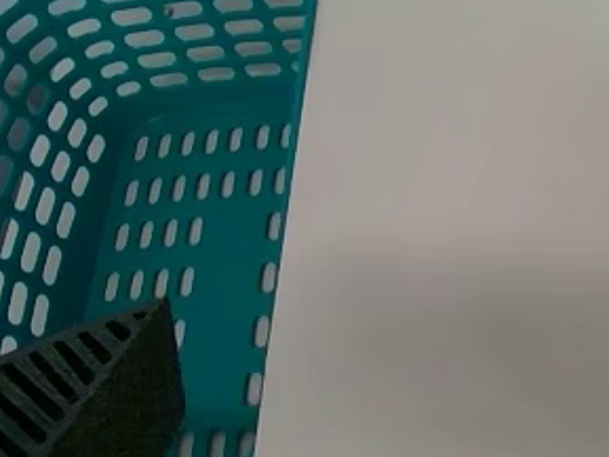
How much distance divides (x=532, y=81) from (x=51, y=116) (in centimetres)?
38.0

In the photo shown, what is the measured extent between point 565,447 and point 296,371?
3.25 inches

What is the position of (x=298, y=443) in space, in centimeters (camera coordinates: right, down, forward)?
(-0.2, 6.2, 23.5)

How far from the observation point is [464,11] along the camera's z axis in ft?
0.962

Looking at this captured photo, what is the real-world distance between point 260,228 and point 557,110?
0.314 meters

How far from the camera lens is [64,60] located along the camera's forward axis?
578 millimetres

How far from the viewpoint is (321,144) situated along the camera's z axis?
0.284 meters

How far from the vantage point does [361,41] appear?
0.301 meters

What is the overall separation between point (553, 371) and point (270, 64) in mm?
398

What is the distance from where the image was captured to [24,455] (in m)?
0.097

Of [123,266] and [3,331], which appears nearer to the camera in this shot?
[3,331]

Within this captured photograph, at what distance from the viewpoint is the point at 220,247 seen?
1.825 ft

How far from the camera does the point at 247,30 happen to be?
559mm

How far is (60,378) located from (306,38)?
222 millimetres

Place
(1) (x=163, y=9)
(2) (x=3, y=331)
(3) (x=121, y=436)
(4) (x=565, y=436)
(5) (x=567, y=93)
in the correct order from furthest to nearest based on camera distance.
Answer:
(1) (x=163, y=9) > (2) (x=3, y=331) > (5) (x=567, y=93) > (4) (x=565, y=436) > (3) (x=121, y=436)

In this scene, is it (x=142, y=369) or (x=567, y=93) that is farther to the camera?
(x=567, y=93)

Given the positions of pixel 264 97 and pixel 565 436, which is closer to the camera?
pixel 565 436

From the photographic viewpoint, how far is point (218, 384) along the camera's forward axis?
0.508 metres

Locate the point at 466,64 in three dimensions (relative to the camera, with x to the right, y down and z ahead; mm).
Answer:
(56, -56, 282)

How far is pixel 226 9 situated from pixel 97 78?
0.108 m

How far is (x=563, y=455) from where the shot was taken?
0.210 metres

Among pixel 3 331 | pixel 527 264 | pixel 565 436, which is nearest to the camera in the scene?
pixel 565 436

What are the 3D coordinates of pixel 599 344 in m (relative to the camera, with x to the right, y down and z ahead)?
(0.083, 0.032, 0.222)
